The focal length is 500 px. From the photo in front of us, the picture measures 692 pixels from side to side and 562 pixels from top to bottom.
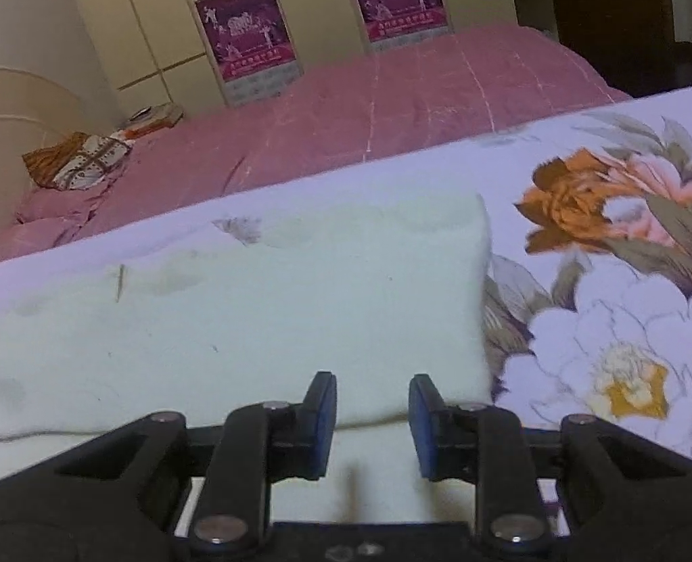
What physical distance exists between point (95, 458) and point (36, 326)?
35.5cm

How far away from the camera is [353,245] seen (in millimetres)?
310

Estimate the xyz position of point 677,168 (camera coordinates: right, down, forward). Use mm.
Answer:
(218, -74, 275)

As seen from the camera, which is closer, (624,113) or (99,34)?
(624,113)

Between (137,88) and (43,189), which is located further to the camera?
(137,88)

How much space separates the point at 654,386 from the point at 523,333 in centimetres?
6.7

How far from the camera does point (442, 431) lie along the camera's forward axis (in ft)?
0.319

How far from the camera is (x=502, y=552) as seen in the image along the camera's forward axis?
0.052m

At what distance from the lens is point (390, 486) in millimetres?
180

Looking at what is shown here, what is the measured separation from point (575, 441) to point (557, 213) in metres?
0.229

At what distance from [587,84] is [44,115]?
196.3 cm

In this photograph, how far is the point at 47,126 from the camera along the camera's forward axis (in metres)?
1.748

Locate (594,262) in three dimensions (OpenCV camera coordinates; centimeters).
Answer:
(12.9, -0.9, 23.9)

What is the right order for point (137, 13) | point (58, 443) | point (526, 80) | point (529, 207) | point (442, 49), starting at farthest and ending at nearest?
point (137, 13), point (442, 49), point (526, 80), point (529, 207), point (58, 443)

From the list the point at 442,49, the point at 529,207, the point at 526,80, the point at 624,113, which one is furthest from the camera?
the point at 442,49

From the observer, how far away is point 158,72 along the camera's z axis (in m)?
2.286

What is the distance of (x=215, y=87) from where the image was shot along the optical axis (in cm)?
233.9

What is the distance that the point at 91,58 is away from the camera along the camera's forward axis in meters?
2.145

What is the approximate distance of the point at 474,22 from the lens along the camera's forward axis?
2112 mm

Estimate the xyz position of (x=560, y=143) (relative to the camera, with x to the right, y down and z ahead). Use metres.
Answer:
(0.158, -0.102, 0.340)

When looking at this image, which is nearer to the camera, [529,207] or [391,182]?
[529,207]

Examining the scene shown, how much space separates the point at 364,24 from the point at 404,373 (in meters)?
2.291

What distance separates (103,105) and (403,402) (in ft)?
8.314
